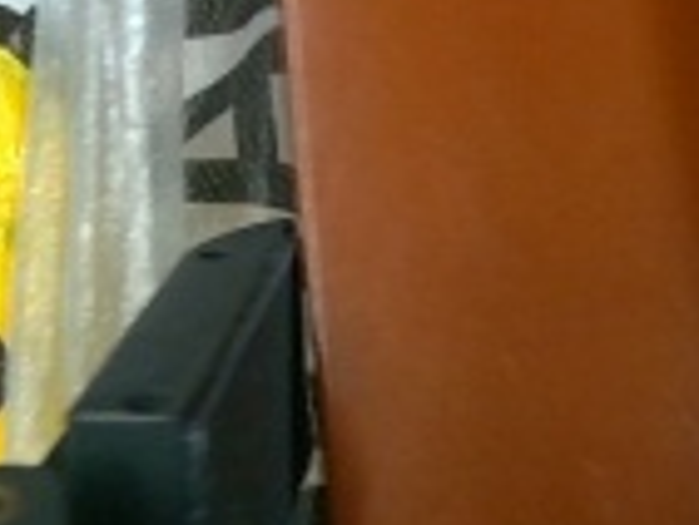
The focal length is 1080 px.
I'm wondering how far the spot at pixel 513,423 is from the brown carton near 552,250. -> That's roughly 1.4 cm.
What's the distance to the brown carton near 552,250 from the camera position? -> 8.2 cm from the camera.
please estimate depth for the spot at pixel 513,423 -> Looks like 8.0 cm.
